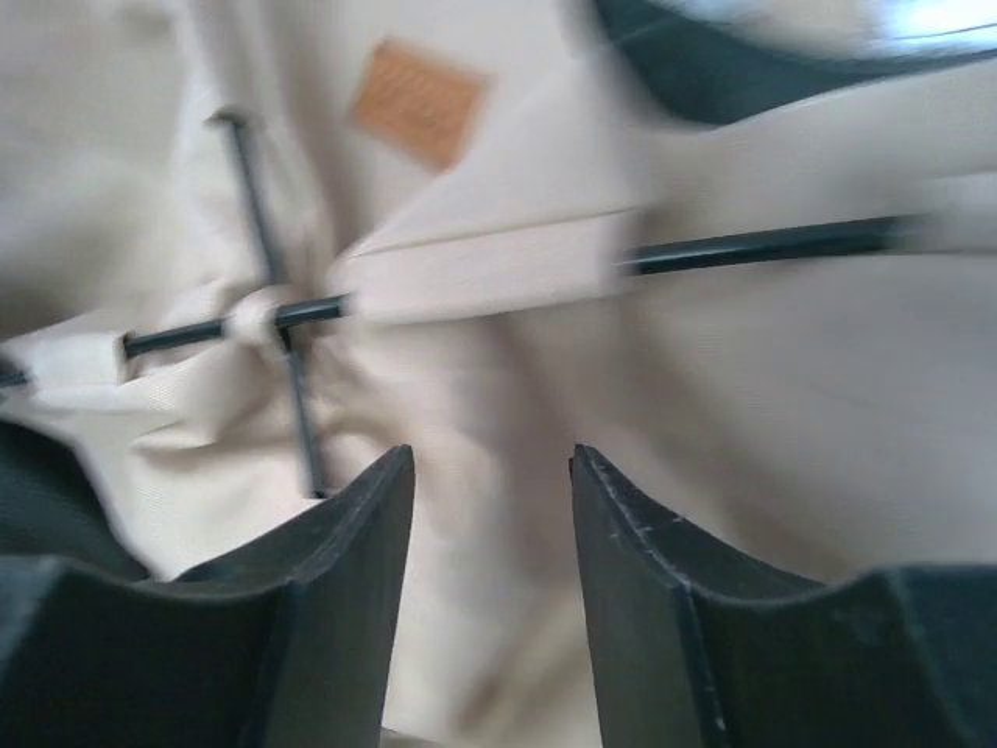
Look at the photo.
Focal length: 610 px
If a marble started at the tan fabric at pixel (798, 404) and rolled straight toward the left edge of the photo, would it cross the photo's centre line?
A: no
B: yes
B
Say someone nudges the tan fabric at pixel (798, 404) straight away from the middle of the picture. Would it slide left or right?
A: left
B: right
B
